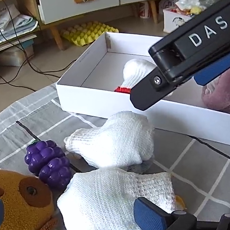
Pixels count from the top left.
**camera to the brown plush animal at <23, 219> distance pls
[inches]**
Roughly 6.0 inches.

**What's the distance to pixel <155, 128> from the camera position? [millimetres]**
281 millimetres or so.

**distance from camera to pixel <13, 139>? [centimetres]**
Roughly 27.1 centimetres from the viewpoint.

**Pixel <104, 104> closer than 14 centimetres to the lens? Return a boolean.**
False

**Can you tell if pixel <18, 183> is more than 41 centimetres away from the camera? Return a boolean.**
False

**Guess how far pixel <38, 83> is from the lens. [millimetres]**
About 880 millimetres.

